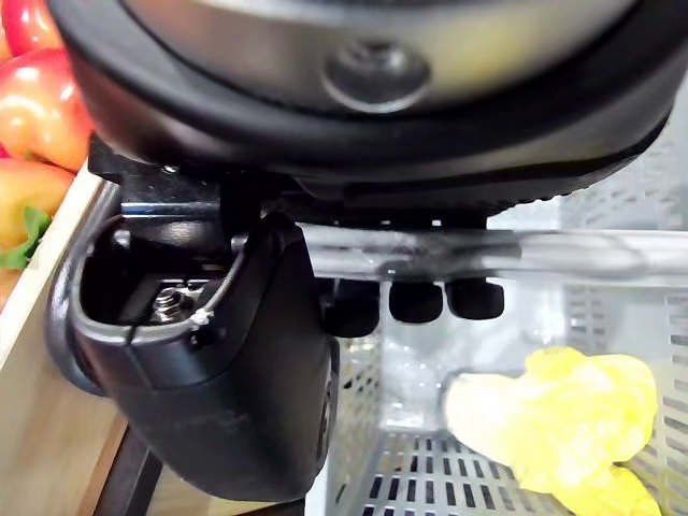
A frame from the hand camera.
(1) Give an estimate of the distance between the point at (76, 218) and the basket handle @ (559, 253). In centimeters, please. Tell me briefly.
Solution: roughly 18 centimetres
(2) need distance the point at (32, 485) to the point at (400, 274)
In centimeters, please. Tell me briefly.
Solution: About 19 centimetres apart.
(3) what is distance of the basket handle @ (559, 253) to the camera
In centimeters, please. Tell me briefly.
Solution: About 9 centimetres from the camera.
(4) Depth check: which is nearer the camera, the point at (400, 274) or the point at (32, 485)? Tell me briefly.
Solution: That would be the point at (400, 274).
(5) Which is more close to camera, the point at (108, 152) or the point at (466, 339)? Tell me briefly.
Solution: The point at (108, 152), I think.
